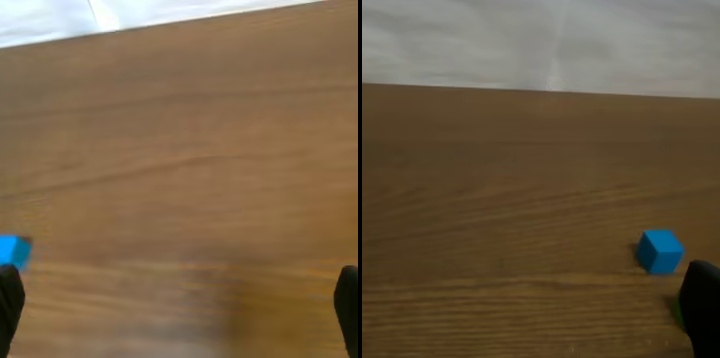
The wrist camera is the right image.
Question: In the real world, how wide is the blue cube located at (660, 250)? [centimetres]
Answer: around 4 cm

